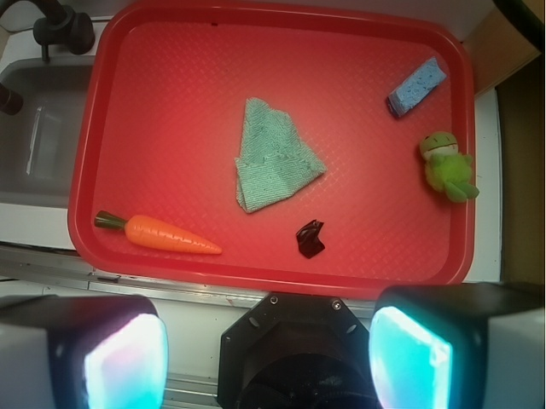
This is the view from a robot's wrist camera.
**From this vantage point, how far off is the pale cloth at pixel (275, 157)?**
29.3 centimetres

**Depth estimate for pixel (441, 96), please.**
30.2 centimetres

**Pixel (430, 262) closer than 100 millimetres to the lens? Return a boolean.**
False

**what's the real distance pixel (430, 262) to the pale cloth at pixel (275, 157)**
19.6 centimetres

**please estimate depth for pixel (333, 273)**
28.7 centimetres

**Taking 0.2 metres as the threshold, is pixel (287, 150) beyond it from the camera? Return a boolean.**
True

